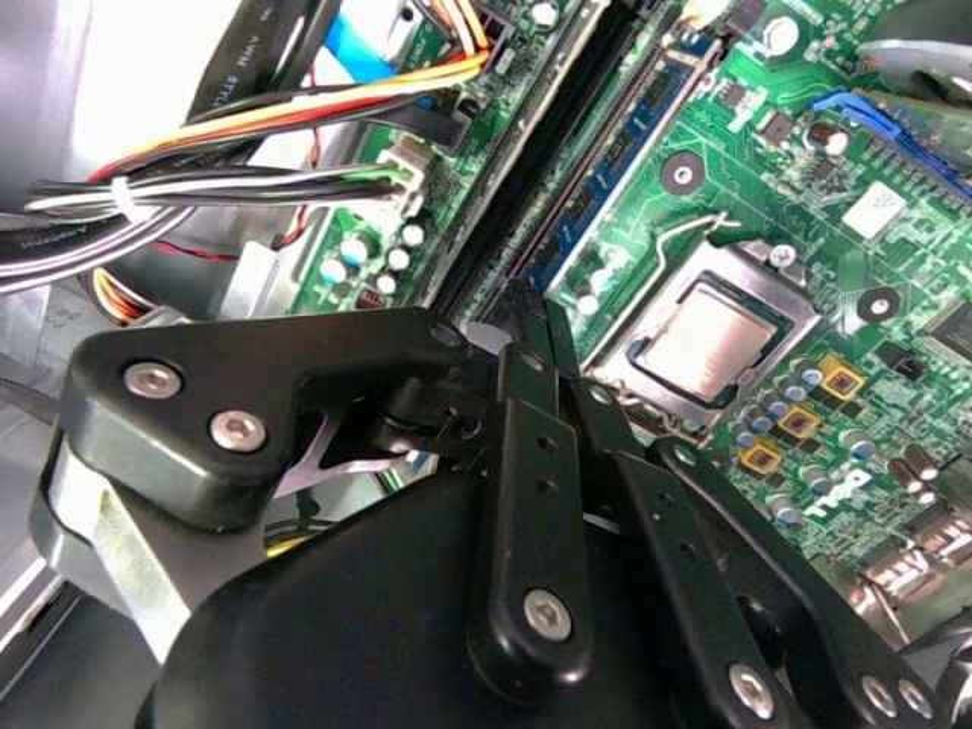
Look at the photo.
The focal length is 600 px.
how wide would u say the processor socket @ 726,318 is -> Approximately 6 cm.
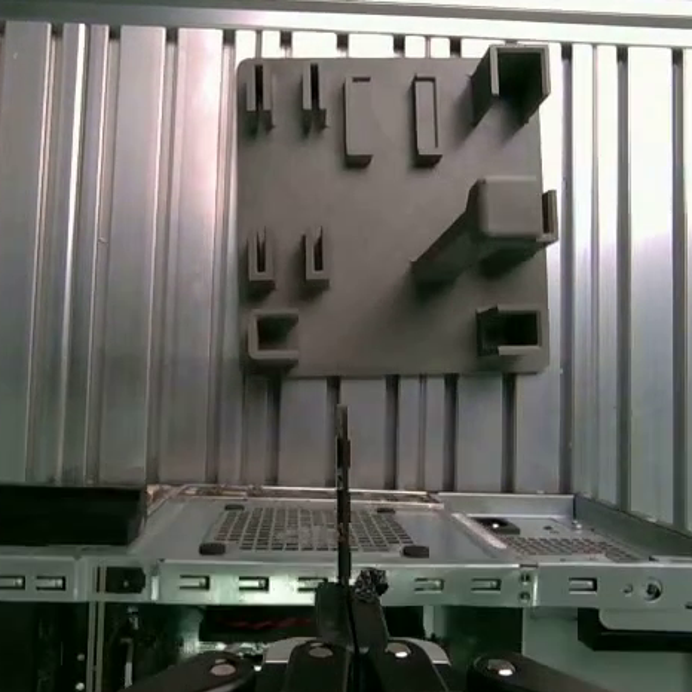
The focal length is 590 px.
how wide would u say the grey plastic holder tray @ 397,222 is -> Approximately 20 cm.
